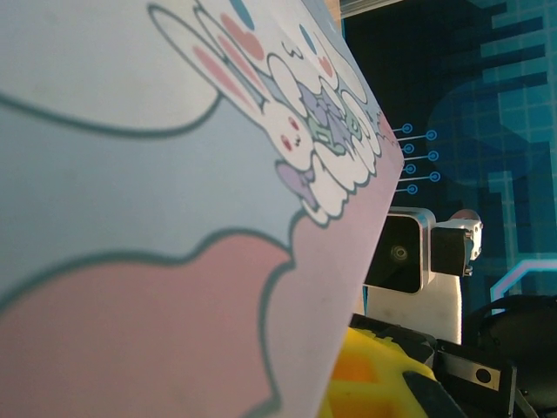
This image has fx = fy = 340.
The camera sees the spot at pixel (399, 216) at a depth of 17 centimeters.
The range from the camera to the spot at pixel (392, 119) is 62 centimeters.
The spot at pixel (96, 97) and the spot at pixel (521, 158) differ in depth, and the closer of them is the spot at pixel (96, 97).
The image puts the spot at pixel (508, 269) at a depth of 55 centimeters.
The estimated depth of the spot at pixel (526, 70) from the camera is 53 centimeters.
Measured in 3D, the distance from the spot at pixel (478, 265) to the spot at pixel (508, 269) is 4 centimeters.
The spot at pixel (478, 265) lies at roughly 56 centimeters from the camera.
